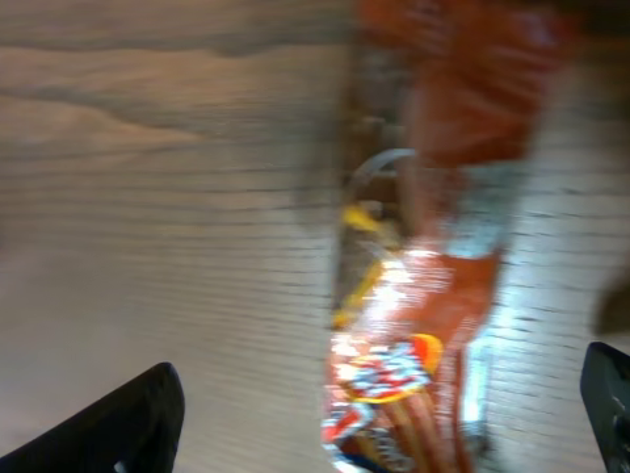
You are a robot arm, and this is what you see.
In the pointing direction, the distance still to close between the jaws and the orange packet at pixel (x=458, y=59) is 1.7 cm.
Relative to the end effector, the orange packet at pixel (x=458, y=59) falls on the right.
Aiming the end effector at the orange packet at pixel (x=458, y=59) requires, in the camera image, a move up.
